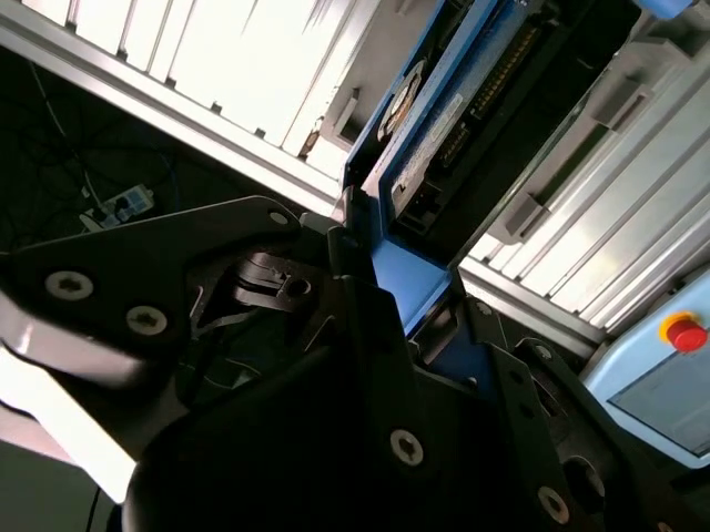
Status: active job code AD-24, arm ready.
- Estimate how far from the lens the spot at <110, 122> is.
- It's 46.6 in away.
- Distance of the spot at <141, 213> from the lens?
- Estimated at 51.0 in.
- Where along the depth axis is the spot located at <437, 122>, counting from the camera?
- Depth: 5.3 in.
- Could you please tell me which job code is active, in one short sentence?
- The active job code is AD-24.
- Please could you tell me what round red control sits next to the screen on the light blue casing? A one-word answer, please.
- Button
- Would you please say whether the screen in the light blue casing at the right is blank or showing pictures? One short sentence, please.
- The screen looks blank.
- Need depth of the spot at <206, 384> from the camera.
- 64.6 in.
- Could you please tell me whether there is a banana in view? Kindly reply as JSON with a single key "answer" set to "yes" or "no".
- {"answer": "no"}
